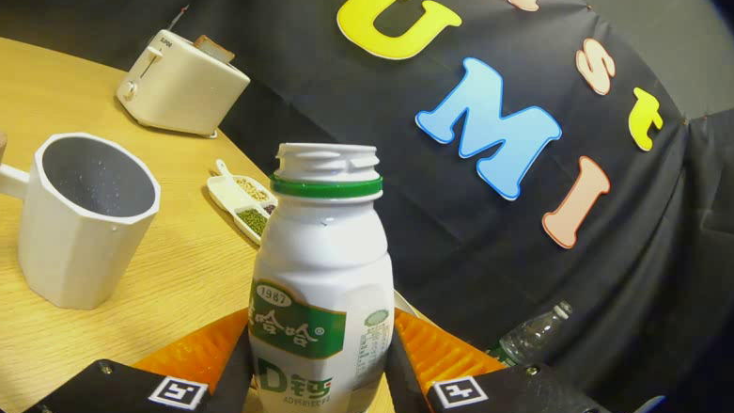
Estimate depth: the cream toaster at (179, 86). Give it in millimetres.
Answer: 371mm
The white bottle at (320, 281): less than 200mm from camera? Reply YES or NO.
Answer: YES
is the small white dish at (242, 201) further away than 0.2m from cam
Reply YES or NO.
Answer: YES
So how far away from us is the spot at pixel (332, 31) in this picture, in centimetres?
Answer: 68.1cm
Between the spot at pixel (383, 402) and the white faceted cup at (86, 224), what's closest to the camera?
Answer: the white faceted cup at (86, 224)
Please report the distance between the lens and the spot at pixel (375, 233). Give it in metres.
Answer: 0.104m
